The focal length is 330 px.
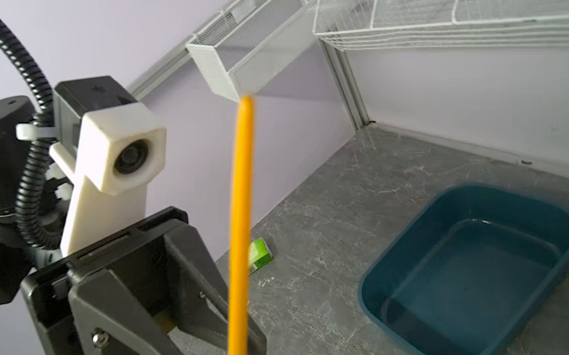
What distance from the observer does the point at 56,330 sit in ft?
0.477

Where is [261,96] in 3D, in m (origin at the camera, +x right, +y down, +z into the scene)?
(-0.057, -0.169, 0.768)

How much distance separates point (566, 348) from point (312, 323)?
0.296m

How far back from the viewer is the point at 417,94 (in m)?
0.730

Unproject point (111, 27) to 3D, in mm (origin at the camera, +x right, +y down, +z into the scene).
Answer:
(-312, -251, 575)

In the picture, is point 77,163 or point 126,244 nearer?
point 77,163

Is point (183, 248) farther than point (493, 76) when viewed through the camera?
No

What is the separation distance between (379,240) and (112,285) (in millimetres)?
524

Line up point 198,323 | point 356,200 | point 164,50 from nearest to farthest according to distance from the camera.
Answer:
point 198,323, point 164,50, point 356,200

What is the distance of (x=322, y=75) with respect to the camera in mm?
838

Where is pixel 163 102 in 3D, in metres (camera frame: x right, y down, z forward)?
(-0.244, -0.141, 0.650)

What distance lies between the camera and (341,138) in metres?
0.914

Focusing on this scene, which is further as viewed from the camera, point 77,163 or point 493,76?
point 493,76

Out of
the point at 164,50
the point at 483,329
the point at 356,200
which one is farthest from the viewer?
the point at 356,200

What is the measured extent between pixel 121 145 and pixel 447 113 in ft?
2.257

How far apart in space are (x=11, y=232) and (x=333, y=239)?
541 mm

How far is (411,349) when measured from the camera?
0.394 meters

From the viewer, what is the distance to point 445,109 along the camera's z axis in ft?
2.303

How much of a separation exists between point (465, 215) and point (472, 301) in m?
0.130

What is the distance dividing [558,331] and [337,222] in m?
0.343

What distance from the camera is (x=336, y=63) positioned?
2.720 feet

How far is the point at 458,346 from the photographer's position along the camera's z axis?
434mm

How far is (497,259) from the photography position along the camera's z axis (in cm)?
49.6
